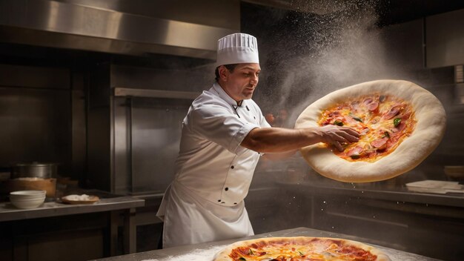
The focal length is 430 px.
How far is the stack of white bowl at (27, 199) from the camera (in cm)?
292.4
